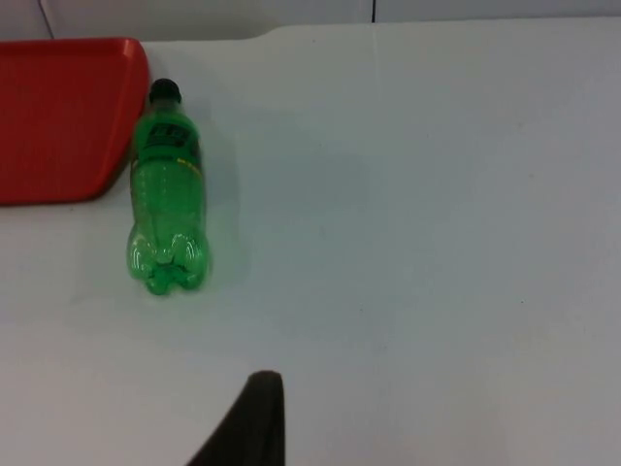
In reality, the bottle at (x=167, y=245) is 0.058 m wide.
